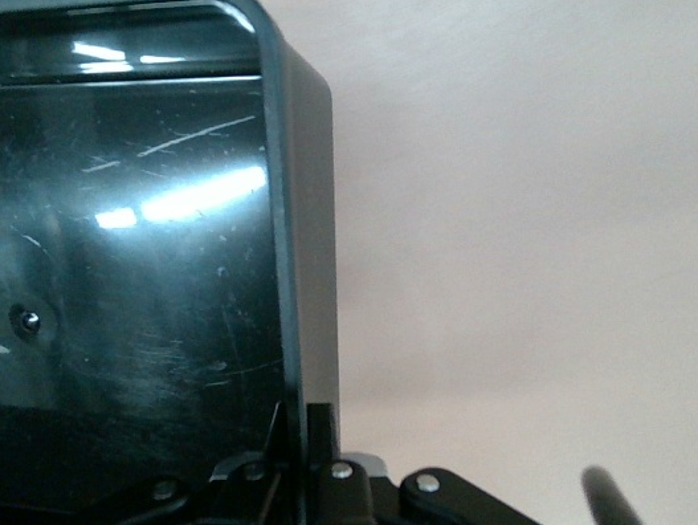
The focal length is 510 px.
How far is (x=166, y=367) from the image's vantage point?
0.811 ft

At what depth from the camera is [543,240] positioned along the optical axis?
32.3 centimetres

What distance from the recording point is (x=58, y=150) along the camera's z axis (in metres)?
0.22

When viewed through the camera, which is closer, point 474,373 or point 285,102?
point 285,102

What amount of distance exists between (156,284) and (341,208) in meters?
0.12

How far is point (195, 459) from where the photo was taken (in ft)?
0.85

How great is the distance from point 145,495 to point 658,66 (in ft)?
1.07

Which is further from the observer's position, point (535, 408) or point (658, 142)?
point (535, 408)

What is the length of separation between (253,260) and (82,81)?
0.10 metres

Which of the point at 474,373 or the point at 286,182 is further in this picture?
the point at 474,373

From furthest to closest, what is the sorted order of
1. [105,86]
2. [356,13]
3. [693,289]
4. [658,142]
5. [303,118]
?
1. [693,289]
2. [658,142]
3. [356,13]
4. [105,86]
5. [303,118]

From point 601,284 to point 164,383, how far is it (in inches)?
10.72

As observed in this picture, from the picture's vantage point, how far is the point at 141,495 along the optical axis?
10.9cm

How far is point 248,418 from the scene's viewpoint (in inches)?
9.81

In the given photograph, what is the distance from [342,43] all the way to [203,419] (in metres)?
0.21

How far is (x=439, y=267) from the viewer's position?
0.33 meters

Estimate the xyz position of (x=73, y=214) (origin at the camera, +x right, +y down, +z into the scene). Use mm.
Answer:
(-125, -22, 228)

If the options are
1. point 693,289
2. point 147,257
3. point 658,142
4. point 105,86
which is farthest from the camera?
point 693,289

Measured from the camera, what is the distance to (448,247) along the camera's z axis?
1.053 ft

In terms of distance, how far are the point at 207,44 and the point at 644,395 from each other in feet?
1.21

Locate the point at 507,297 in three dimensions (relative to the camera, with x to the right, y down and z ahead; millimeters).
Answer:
(103, 23, 336)

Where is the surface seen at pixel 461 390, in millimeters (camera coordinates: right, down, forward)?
(78, 88, 359)

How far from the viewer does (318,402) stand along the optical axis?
0.16 meters
